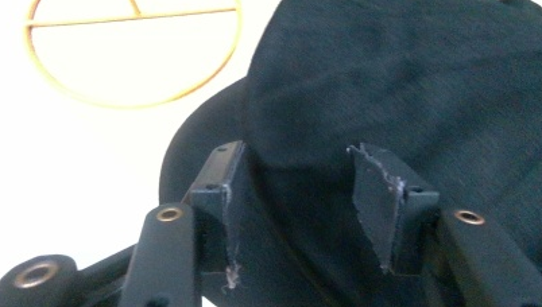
<question>From where this photo was taken, how far away is the point at (x=235, y=147) (mm)?</question>
<answer>103 mm</answer>
<question>I'm wondering how far the point at (x=235, y=147) is from the point at (x=453, y=237). Give it in mm.</question>
<answer>69 mm</answer>
<question>Between the point at (x=112, y=51) and the point at (x=126, y=233), how far is it (mm)?</question>
<answer>133 mm</answer>
<question>Distance from camera to the point at (x=112, y=51): does it exceed 370 mm? Yes or no?</question>
<answer>no</answer>
